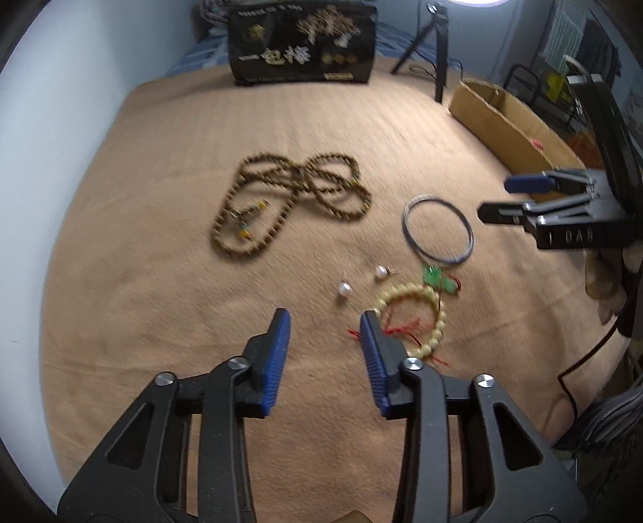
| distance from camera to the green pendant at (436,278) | 17.8cm. |
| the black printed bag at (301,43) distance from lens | 28.0cm. |
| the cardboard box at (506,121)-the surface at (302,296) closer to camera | The surface at (302,296). |
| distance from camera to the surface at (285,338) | 10.3cm. |
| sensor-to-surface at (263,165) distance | 22.6cm. |
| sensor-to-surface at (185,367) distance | 13.8cm. |
